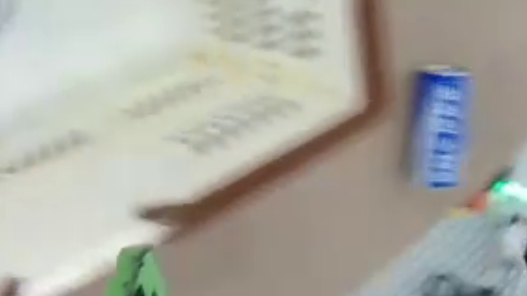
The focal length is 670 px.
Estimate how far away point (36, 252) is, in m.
0.29
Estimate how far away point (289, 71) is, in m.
0.44
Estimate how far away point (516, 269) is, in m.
1.23
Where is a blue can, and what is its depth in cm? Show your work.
Pixel: (439, 143)
Endpoints: (435, 188), (443, 68)
Size in the image = √((443 − 435)² + (188 − 68)²) = 120 px
Real size ≈ 13.4 cm
Distance = focal length × real size ÷ size in the image = 670 × 13.4 ÷ 120 = 74.8 cm
